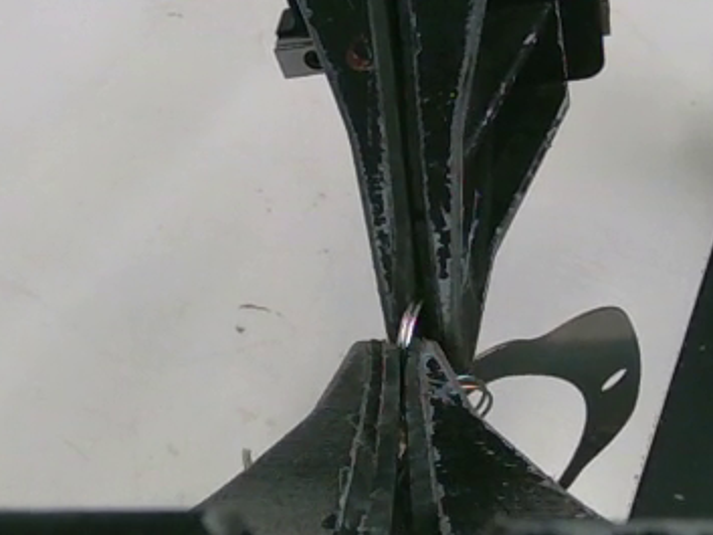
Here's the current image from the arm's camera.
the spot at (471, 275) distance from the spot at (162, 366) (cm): 36
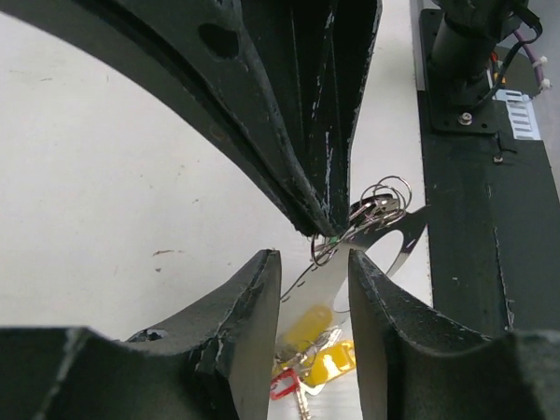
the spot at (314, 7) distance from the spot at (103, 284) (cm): 31
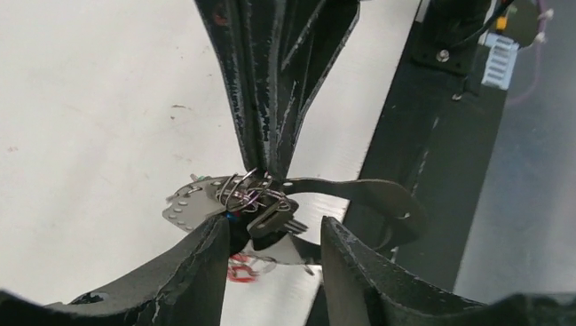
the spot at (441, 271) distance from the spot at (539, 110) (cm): 22
